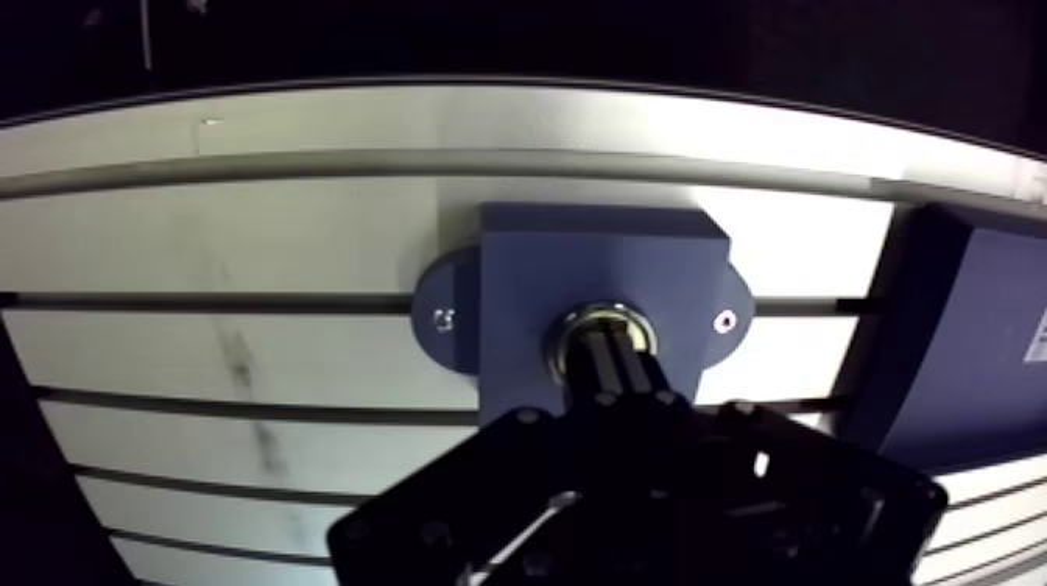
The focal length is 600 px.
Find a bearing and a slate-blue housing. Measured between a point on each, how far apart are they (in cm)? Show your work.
Bearing: pixel (605, 312), depth ≈ 17.4 cm
Slate-blue housing: pixel (530, 281), depth ≈ 17.3 cm
Offset in the image plane ≈ 2.4 cm
Depth offset = 17.4 − 17.3 = 0.1 cm
Straight-line distance = √(offset in the image plane² + depth offset²) = √(2.4² + 0.1²) = 2.4 cm
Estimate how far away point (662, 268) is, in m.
0.172
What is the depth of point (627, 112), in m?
0.174
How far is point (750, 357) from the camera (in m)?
0.220
